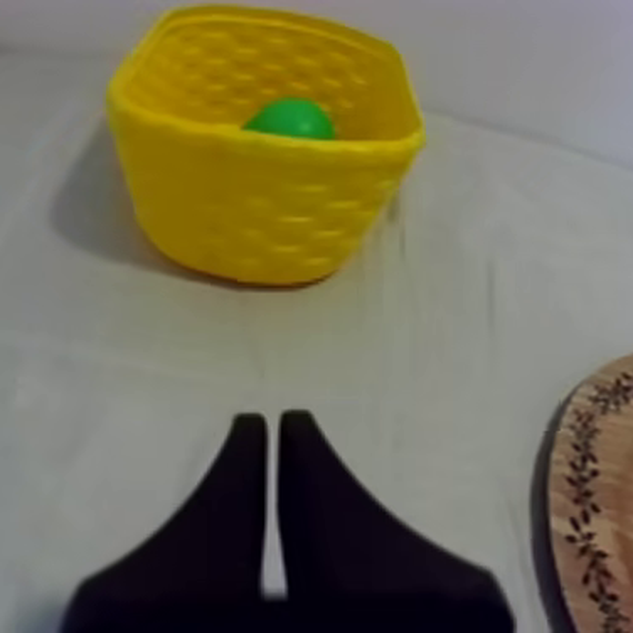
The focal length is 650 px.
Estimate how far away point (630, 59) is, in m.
0.576
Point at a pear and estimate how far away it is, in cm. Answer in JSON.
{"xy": [288, 120], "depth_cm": 47.7}
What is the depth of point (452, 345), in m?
0.418
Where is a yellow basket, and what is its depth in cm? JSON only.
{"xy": [255, 211], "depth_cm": 37.4}
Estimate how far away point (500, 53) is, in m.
0.608
